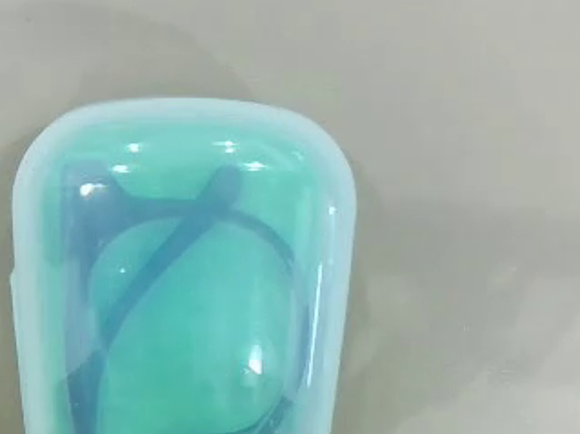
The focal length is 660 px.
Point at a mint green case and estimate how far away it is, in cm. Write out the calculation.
Position in the image: (180, 413)
Opposite edges: (22, 405), (333, 405)
Size in pixels = 333 - 22 = 311 px
Real size ~ 6.5 cm
Depth = focal length * real size / size in pixels = 660 * 6.5 / 311 = 13.8 cm
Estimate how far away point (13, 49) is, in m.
0.122
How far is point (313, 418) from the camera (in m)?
0.135
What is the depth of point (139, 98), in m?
0.127
